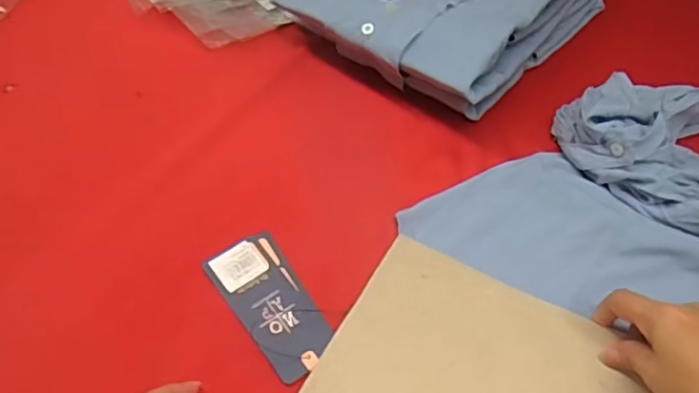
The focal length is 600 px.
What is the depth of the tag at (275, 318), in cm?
44.0
